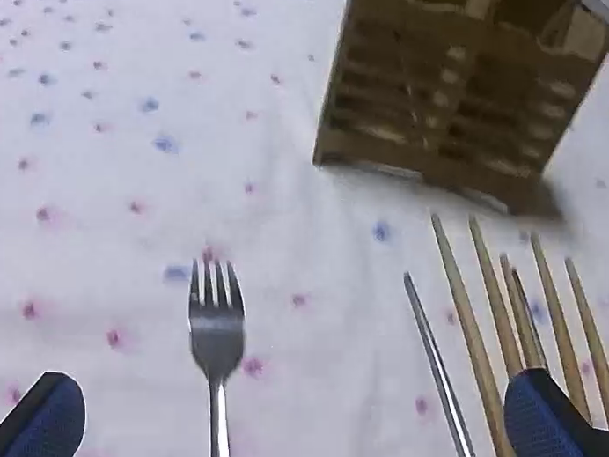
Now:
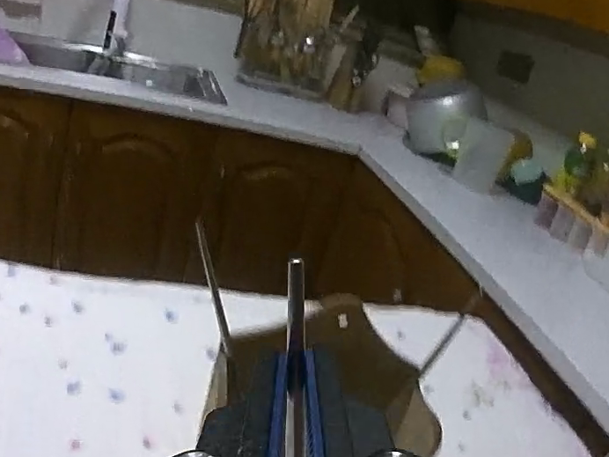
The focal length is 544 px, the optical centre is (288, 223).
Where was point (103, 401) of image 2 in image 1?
[229, 46]
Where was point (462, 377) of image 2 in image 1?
out of view
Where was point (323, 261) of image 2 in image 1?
hidden
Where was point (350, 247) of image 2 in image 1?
hidden
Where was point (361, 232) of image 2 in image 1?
hidden
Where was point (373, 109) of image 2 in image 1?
out of view
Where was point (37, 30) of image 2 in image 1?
out of view
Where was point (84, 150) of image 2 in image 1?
out of view
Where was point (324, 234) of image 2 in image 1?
hidden
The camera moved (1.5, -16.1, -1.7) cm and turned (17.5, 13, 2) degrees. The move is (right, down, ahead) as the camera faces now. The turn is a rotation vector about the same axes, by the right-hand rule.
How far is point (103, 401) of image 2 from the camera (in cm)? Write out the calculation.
Match in image 1: (229, 46)
Lens distortion: too large to triangulate
Depth ≈ 43.0 cm
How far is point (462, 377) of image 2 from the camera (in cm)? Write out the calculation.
Match in image 1: out of view, so can't triangulate
Depth ≈ 61.3 cm
